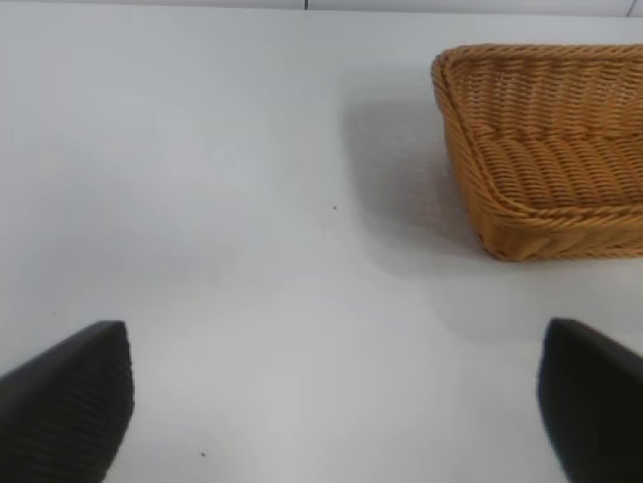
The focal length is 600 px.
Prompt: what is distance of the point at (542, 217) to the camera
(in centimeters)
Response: 36.7 cm.

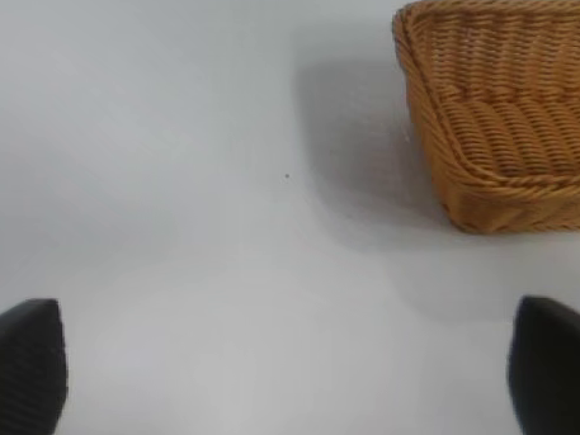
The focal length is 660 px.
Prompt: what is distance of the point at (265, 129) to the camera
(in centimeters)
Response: 51.9 cm.

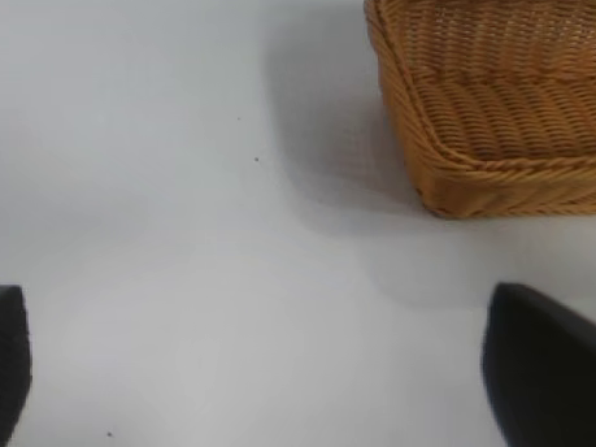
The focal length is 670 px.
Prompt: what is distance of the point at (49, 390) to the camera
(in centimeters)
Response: 35.9 cm.

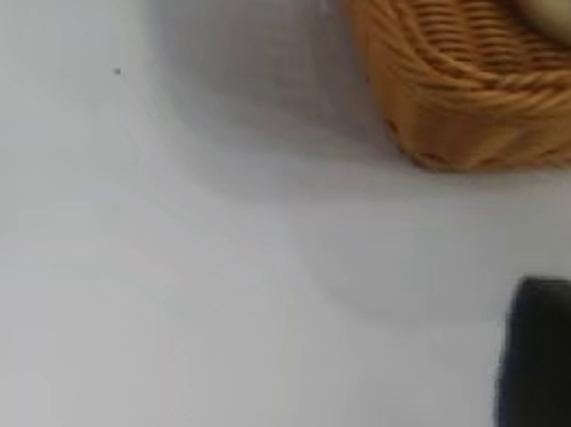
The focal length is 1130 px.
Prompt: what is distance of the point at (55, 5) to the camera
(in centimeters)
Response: 49.8 cm.

